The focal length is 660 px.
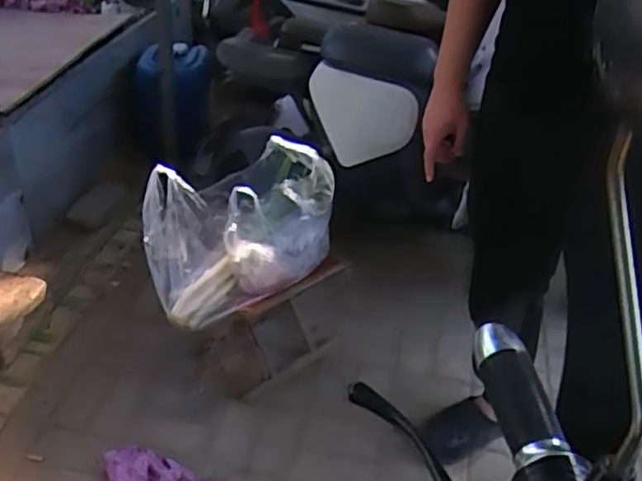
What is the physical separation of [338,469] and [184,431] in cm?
36.6

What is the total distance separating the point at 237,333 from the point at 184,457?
1.037ft

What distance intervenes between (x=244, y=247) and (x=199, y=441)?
463 millimetres

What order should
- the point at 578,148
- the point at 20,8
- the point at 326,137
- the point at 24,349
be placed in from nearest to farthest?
1. the point at 578,148
2. the point at 24,349
3. the point at 326,137
4. the point at 20,8

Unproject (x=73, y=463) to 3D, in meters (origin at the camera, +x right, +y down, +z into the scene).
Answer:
(-0.559, 0.504, 1.472)

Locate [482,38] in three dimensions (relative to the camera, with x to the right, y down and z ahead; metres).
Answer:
(0.419, -0.526, 1.732)

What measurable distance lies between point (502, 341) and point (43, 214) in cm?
195.5

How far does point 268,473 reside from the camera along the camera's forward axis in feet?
4.799

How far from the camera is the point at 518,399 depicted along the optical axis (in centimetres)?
46.6

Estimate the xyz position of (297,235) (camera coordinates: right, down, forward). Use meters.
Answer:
(-0.055, -0.012, 1.522)

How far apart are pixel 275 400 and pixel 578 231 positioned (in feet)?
2.693

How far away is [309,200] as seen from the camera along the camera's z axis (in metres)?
1.503

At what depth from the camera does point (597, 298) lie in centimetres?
159.0

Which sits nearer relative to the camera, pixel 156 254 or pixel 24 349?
pixel 156 254

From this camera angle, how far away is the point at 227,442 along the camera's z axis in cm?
150.3

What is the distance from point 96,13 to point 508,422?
2.462 meters

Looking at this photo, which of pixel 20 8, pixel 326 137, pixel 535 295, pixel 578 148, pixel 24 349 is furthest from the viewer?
pixel 20 8

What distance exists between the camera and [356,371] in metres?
1.708

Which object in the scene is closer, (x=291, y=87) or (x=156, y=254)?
(x=156, y=254)

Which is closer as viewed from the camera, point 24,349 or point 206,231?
point 206,231

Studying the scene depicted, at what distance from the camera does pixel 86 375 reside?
167.6 cm

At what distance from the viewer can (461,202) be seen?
173.9 centimetres

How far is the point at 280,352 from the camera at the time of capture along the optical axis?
1774 millimetres
